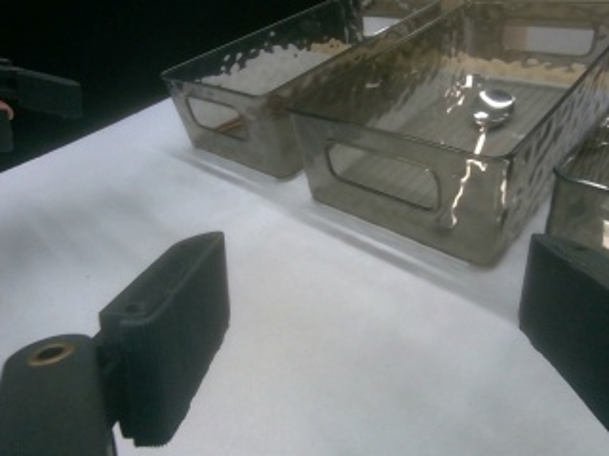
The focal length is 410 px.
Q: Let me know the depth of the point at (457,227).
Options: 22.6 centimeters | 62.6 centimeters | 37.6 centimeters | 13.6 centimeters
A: 22.6 centimeters
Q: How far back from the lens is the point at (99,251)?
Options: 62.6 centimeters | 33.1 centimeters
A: 33.1 centimeters
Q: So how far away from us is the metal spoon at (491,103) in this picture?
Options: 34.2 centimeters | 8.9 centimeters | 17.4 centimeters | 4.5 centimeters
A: 34.2 centimeters
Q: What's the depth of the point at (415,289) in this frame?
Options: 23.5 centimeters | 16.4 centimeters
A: 23.5 centimeters
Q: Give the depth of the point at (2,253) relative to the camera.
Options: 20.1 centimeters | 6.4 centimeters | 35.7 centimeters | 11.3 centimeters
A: 35.7 centimeters
